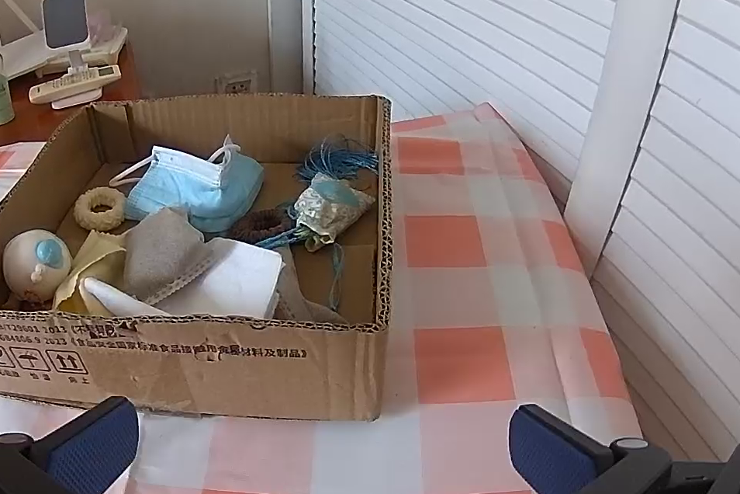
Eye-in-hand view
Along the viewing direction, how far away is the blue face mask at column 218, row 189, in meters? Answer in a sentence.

Measured from the camera, the blue face mask at column 218, row 189 is 0.376 meters away.

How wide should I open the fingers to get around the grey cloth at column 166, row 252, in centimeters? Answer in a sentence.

The span of the grey cloth at column 166, row 252 from edge to edge is 5.5 centimeters.

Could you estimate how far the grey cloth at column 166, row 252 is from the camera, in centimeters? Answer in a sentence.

In this image, the depth of the grey cloth at column 166, row 252 is roughly 33.5 centimeters.

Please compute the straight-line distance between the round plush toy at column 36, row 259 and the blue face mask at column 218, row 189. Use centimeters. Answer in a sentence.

The vector from the round plush toy at column 36, row 259 to the blue face mask at column 218, row 189 has a length of 12.7 centimeters.

